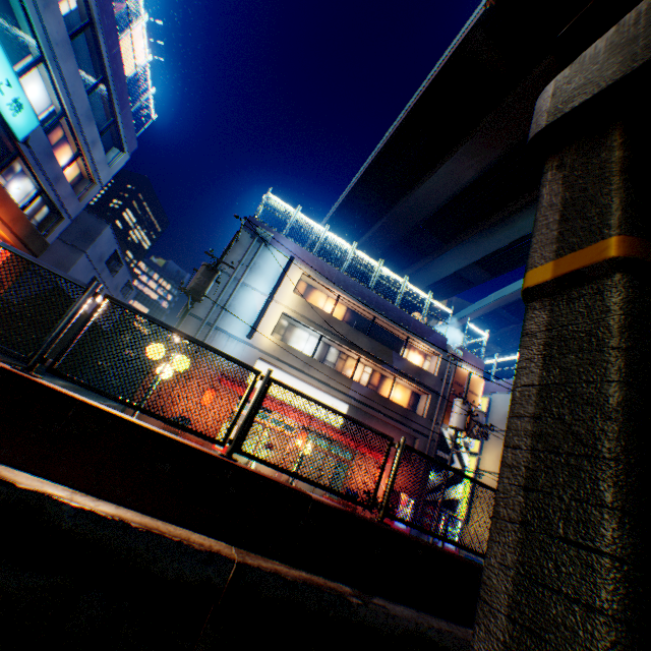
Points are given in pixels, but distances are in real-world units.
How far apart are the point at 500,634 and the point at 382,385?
18.6 m

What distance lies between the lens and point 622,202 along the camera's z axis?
417 centimetres

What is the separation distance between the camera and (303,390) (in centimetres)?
1853

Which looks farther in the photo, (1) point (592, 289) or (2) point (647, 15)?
(2) point (647, 15)

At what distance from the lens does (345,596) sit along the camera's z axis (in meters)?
3.68

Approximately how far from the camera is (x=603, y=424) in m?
3.19

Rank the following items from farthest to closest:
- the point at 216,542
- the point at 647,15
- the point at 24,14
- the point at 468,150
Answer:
the point at 468,150 > the point at 24,14 > the point at 647,15 > the point at 216,542

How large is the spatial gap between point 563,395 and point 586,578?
1711 millimetres

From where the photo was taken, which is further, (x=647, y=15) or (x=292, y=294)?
(x=292, y=294)

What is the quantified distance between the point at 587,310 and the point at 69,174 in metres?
24.8

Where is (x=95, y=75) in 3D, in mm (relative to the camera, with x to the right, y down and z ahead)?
(-11878, -12874, 16781)

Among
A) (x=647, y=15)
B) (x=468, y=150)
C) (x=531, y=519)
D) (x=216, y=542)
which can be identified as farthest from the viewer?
(x=468, y=150)

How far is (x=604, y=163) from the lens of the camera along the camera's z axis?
4.71 metres

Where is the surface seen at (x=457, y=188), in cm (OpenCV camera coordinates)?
(1042, -1082, 2575)

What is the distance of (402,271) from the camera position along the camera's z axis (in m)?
39.8

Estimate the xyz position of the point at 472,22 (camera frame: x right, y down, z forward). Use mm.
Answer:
(8516, -17533, 18859)

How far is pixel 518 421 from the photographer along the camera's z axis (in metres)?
4.00

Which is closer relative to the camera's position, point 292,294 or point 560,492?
point 560,492

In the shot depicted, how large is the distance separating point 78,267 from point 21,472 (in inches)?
1087

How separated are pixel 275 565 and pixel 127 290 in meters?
42.7

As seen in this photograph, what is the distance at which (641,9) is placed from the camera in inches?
192

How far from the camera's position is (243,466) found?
13.5ft

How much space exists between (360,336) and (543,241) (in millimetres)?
15723
